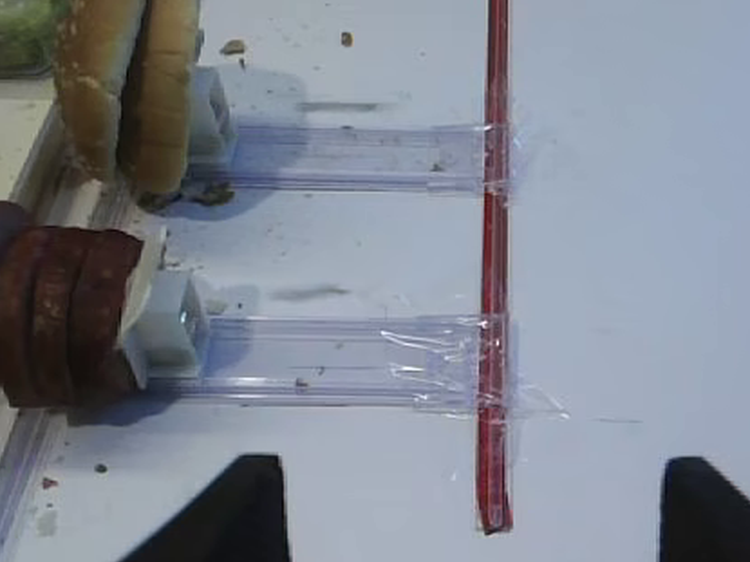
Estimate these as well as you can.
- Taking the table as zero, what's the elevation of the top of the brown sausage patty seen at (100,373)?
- 5.6 centimeters
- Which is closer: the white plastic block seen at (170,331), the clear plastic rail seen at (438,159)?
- the white plastic block
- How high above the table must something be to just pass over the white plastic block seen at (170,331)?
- 4.3 centimeters
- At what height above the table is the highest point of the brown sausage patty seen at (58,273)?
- 6.0 centimeters
